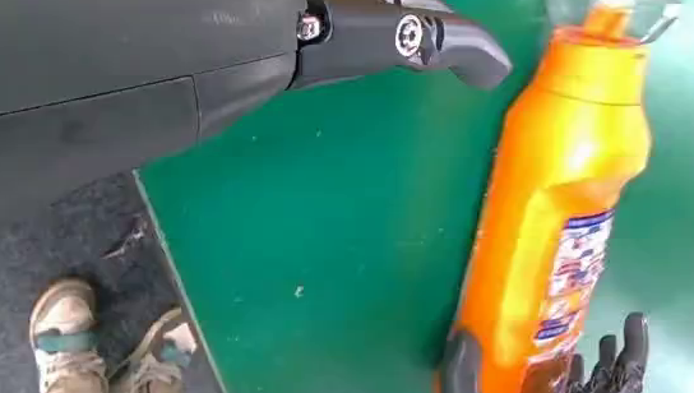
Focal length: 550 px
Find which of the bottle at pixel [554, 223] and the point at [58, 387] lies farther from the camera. point at [58, 387]
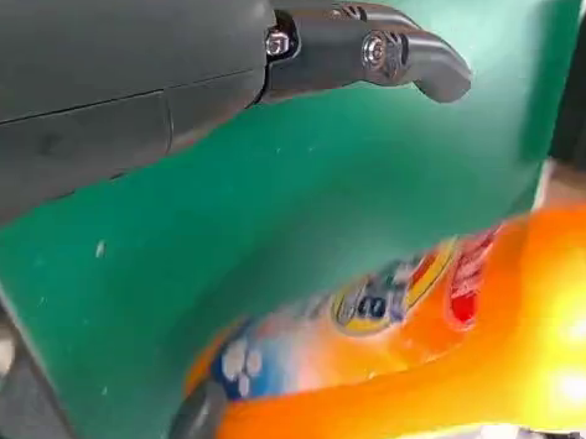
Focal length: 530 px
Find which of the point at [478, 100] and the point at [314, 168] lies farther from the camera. point at [478, 100]
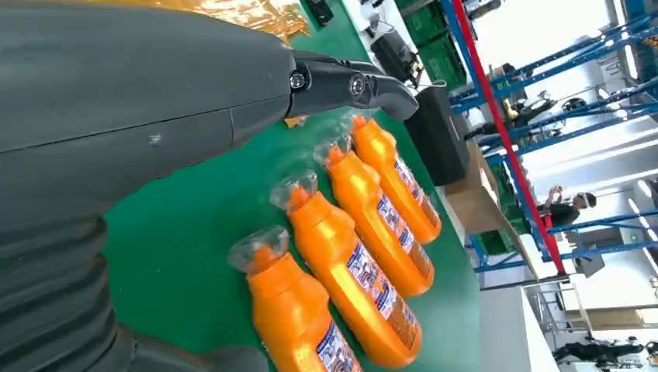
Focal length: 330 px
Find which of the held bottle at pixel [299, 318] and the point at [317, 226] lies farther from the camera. point at [317, 226]
